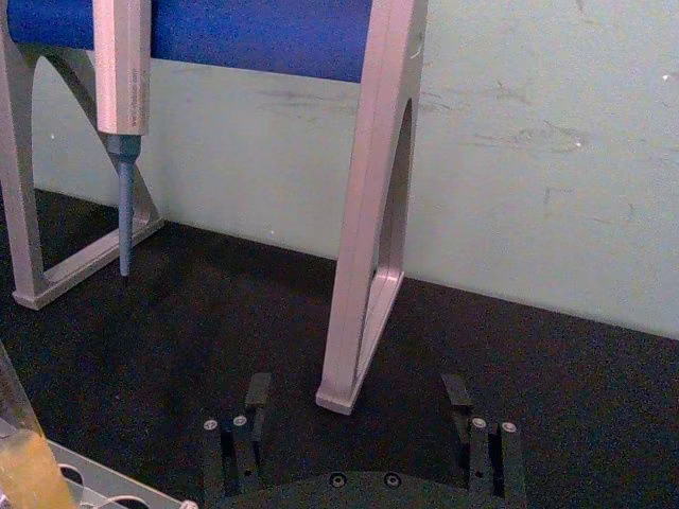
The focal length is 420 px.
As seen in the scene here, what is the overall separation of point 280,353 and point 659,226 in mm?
312

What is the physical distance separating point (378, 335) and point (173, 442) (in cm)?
16.1

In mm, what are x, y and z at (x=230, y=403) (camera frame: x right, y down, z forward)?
(-73, 103, 288)

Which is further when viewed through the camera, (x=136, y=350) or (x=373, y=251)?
(x=136, y=350)

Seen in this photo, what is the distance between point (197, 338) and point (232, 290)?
6.5 cm

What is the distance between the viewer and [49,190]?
541 mm

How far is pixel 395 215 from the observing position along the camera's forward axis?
1.144 ft

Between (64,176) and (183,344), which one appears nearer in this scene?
(183,344)

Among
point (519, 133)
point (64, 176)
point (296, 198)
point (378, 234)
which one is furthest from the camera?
point (64, 176)

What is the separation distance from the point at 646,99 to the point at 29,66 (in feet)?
1.443

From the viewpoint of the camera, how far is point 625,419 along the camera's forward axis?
28.7 centimetres

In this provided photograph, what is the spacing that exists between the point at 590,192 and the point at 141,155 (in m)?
0.442

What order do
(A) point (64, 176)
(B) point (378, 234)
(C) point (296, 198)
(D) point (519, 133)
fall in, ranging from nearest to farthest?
(B) point (378, 234) → (D) point (519, 133) → (C) point (296, 198) → (A) point (64, 176)

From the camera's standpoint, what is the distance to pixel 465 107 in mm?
327

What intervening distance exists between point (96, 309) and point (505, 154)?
0.368m

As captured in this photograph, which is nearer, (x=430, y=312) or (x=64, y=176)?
(x=430, y=312)

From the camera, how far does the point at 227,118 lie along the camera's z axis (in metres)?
0.403

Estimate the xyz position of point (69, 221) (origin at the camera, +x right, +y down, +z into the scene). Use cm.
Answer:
(-30.9, -3.9, 47.9)

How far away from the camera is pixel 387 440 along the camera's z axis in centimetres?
27.0

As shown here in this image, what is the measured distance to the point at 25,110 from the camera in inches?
12.09

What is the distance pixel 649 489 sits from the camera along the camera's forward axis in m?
0.247

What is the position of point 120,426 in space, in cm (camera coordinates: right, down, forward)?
(-14.1, 11.2, 27.0)

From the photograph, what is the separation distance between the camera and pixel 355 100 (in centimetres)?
35.7
